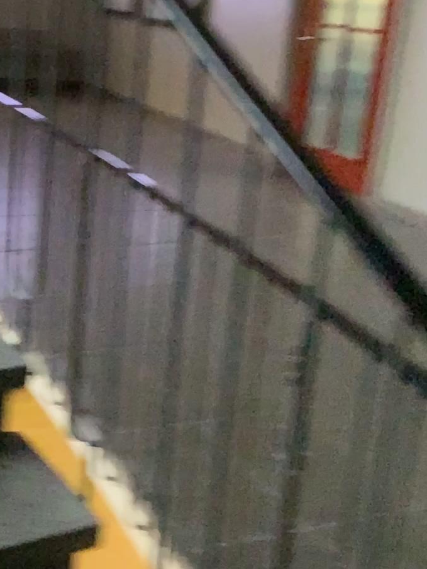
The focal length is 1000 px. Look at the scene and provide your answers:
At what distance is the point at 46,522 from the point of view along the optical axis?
1609 millimetres

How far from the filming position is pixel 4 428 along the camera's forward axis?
195 centimetres

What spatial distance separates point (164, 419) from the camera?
10.5 ft

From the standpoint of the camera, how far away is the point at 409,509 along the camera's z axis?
293cm

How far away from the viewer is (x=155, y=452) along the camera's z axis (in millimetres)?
3164

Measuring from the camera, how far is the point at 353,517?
9.49 ft
